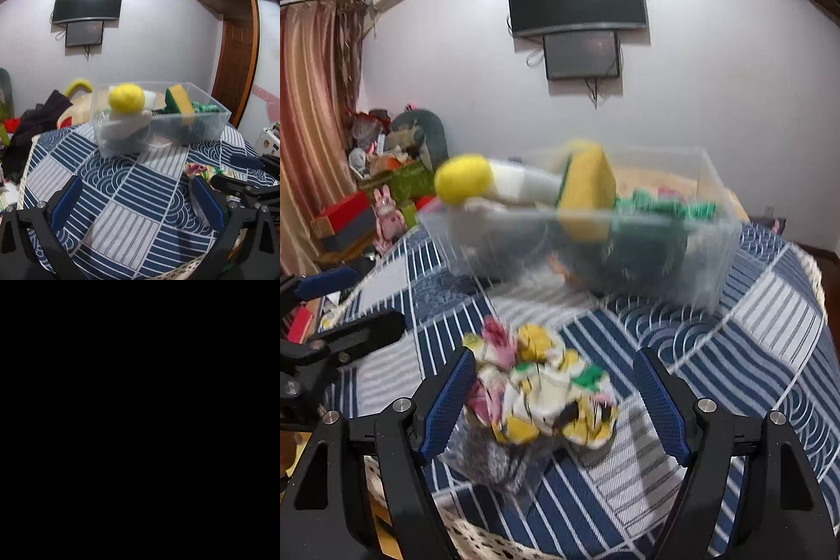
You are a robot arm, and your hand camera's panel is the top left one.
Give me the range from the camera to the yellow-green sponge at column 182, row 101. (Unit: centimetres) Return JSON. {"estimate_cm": 20.5}
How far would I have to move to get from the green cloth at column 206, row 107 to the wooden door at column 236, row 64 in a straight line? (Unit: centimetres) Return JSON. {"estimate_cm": 204.3}
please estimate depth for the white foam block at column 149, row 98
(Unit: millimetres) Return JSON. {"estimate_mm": 181}
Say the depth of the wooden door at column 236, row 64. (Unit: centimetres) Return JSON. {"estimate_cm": 134.0}
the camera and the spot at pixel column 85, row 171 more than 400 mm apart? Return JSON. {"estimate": false}
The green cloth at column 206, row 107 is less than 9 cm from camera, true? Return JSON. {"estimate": false}
